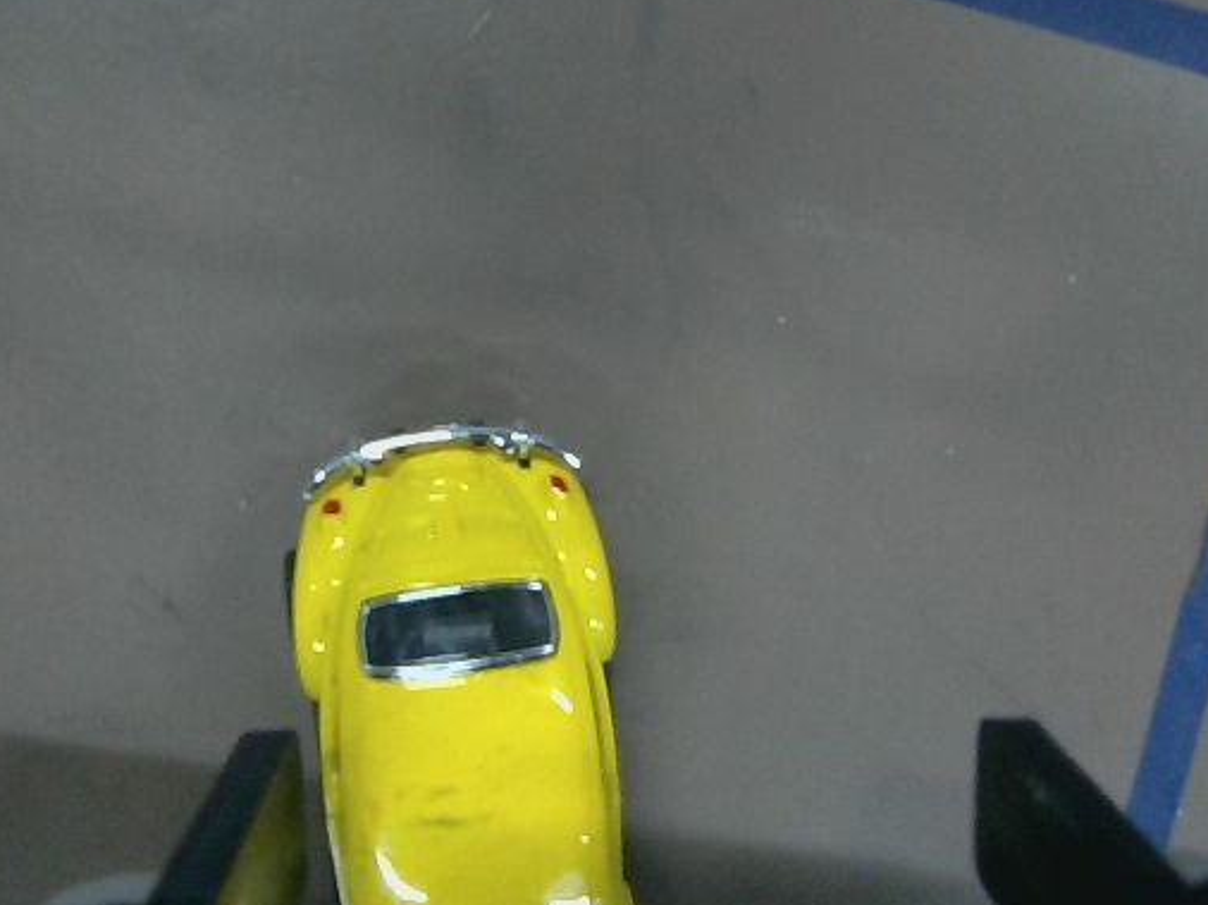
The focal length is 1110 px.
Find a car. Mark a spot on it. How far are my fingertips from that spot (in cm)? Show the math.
Where the fingertips would meet: at (630, 748), depth ≈ 16.0 cm
Car: at (452, 586), depth ≈ 14.8 cm
Ahead = object depth − fingertip depth = 14.8 − 16.0 = -1.2 cm
Right of the fingertips ≈ -2.5 cm
Down from the fingertips ≈ -2.6 cm
Total distance = √(ahead² + right² + down²) = √((-1.2)² + (-2.5)² + (-2.6)²) = 3.8 cm
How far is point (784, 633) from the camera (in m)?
0.186
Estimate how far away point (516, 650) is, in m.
0.146
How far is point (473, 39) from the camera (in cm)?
17.1
